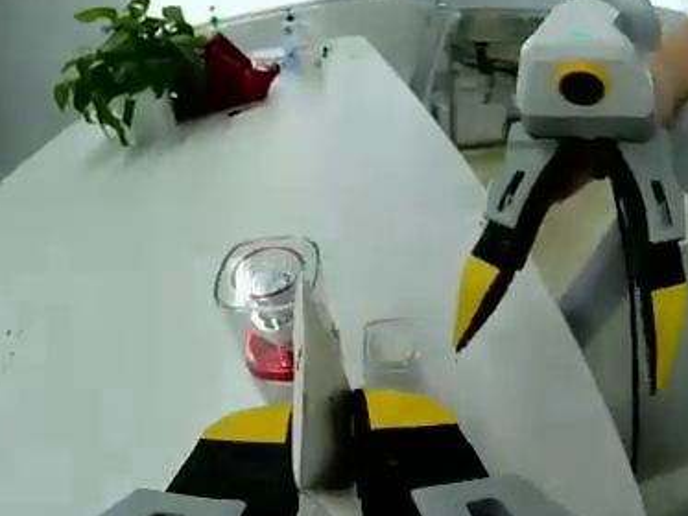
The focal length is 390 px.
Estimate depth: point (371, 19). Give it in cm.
Around 201 centimetres.

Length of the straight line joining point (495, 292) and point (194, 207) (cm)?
Around 45 centimetres.

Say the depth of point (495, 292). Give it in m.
Around 0.20 metres.

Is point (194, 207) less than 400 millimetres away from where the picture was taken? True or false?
False.

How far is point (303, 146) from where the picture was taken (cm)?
Around 64 centimetres.

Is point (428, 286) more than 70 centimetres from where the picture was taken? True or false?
False.

